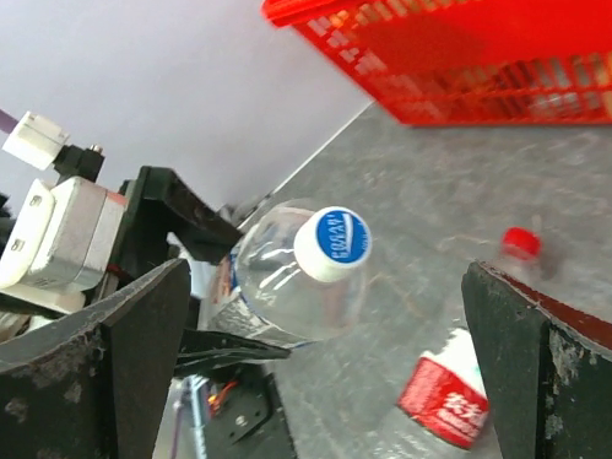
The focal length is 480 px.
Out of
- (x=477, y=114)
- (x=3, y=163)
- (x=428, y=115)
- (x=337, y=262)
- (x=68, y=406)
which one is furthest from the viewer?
(x=3, y=163)

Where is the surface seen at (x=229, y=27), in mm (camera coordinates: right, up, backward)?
(-107, 286, -675)

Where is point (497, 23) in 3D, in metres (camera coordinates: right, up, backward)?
(0.156, 0.167, -0.376)

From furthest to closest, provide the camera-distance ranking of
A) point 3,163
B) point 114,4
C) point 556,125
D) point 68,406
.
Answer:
point 3,163
point 114,4
point 556,125
point 68,406

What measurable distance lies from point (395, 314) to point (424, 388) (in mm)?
128

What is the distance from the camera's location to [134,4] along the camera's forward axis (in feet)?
2.063

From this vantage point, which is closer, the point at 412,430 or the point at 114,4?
the point at 412,430

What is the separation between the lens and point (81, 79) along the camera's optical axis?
2.188 ft

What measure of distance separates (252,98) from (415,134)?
271mm

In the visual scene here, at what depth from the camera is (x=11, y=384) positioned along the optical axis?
0.069m

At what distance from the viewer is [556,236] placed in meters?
0.422

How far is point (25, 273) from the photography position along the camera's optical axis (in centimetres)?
19.5

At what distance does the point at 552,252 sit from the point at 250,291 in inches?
12.08

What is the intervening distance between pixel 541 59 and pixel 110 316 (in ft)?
1.348

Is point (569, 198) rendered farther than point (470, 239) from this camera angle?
No

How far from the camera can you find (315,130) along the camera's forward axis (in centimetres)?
80.6

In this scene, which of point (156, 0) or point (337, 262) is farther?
point (156, 0)

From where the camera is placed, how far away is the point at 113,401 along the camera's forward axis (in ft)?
0.325

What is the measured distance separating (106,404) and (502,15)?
389 mm

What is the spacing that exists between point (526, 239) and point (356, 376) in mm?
215

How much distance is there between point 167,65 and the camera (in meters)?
0.685

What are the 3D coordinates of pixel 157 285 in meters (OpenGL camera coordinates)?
(-0.038, -0.014, -0.125)

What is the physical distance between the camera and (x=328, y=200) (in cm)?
66.7
